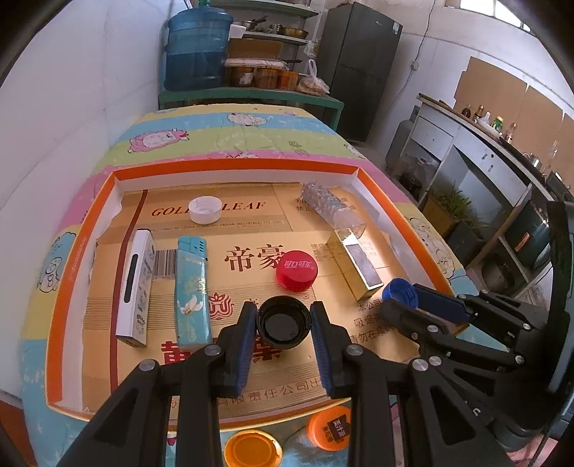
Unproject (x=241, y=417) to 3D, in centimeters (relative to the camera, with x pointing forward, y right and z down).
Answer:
(9.6, -2.4, 9.4)

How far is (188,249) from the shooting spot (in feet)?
0.484

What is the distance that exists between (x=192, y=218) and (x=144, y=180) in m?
0.090

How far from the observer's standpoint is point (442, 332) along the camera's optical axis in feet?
0.312

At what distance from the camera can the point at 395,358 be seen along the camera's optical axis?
136mm

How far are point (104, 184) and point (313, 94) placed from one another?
0.976 m

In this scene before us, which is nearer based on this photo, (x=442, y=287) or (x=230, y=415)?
(x=230, y=415)

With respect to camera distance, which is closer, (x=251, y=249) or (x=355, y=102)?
(x=251, y=249)

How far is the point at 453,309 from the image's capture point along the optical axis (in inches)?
4.87

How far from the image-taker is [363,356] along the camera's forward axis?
0.243ft

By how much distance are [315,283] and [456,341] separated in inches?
4.35

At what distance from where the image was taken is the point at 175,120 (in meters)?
0.392

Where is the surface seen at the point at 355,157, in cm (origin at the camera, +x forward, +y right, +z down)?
(37.6, 13.6, -17.8)

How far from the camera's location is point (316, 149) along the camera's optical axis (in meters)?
0.361

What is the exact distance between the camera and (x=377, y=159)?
184.7 centimetres

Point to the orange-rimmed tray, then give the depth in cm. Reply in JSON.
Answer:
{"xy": [229, 169], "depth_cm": 22.3}

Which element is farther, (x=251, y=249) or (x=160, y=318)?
(x=251, y=249)

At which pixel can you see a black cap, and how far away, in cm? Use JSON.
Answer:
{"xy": [283, 321], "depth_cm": 12.6}

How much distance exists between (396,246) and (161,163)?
0.264 meters
